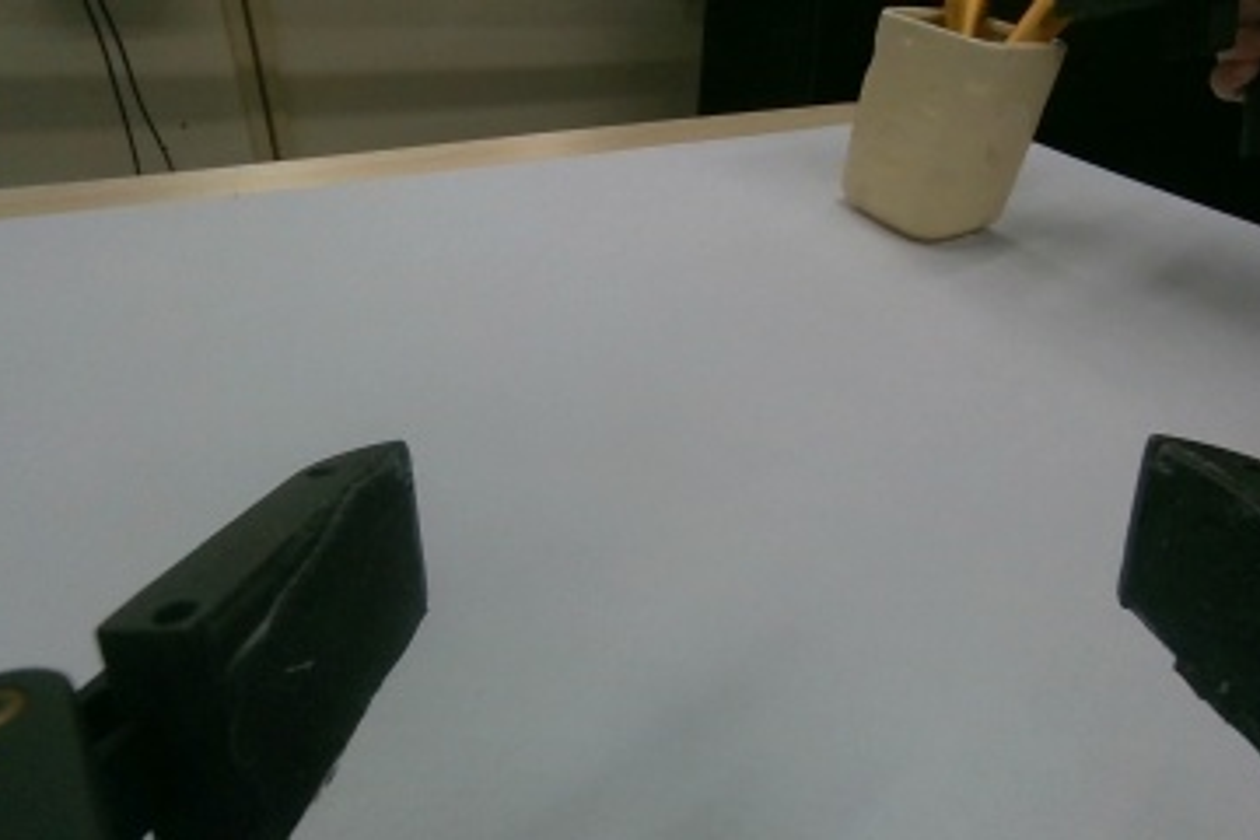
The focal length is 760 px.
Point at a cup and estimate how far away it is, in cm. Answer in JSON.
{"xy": [957, 89], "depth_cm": 38.6}
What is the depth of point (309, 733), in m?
0.067
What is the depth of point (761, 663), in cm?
20.1
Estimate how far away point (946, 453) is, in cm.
28.4
